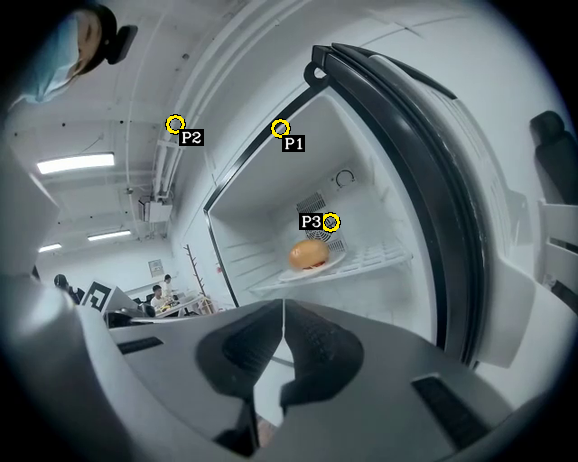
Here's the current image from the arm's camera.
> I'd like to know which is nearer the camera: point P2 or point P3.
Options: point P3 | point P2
point P3
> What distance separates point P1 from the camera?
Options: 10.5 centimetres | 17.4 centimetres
17.4 centimetres
